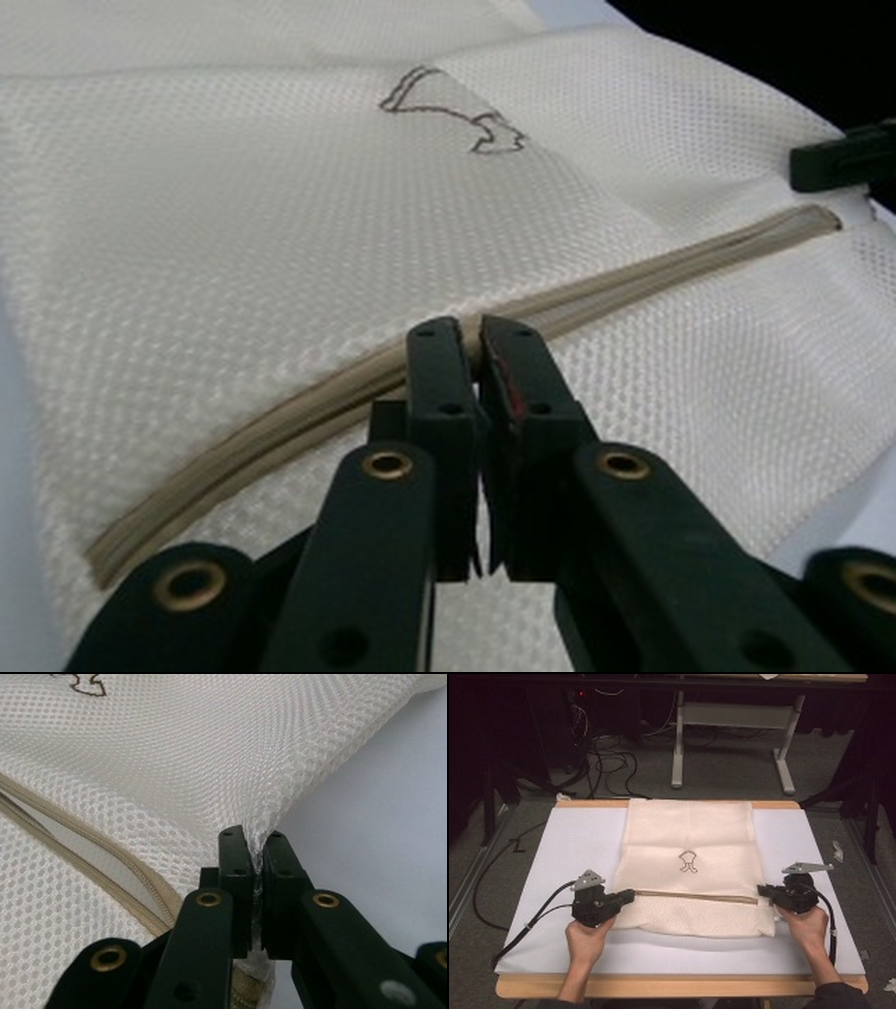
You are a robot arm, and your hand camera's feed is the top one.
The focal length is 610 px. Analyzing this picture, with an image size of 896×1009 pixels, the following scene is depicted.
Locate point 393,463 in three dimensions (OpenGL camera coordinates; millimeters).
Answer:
(-7, -16, -74)

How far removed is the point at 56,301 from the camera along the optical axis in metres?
0.15

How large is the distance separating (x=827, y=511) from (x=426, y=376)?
0.809 feet

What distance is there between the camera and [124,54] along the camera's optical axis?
0.26 metres

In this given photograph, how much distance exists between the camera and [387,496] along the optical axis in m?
0.07

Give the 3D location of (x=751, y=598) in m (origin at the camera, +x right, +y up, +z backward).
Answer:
(0.026, -0.022, -0.053)

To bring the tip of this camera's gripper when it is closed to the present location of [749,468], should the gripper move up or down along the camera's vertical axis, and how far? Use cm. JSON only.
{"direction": "down", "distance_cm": 3.8}

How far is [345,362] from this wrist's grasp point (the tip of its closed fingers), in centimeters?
4.1

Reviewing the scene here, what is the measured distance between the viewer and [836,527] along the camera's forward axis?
0.26m

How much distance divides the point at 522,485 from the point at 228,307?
0.11 metres

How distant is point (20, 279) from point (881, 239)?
0.37 metres

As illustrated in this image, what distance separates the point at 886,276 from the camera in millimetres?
309

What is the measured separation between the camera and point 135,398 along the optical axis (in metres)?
0.13

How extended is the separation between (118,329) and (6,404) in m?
0.04

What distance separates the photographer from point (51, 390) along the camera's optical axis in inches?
5.18

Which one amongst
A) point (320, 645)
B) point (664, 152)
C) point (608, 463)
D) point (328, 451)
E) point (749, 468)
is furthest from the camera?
point (664, 152)

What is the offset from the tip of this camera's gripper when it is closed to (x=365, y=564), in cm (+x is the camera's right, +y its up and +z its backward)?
(-1.0, -1.4, 5.7)

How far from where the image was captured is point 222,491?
115 millimetres

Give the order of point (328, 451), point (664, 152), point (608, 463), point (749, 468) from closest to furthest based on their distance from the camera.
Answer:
point (608, 463)
point (328, 451)
point (749, 468)
point (664, 152)

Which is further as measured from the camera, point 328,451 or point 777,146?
point 777,146

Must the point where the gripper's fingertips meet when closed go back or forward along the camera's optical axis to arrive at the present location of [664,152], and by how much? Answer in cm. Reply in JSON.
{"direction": "forward", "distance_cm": 20.3}

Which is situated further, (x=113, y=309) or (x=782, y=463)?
(x=782, y=463)

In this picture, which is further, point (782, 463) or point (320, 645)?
point (782, 463)

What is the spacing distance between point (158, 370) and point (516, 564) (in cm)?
9.5

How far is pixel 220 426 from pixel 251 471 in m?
0.01

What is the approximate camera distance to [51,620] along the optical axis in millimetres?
134

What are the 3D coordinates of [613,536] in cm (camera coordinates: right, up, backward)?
(1.7, -2.0, -6.2)
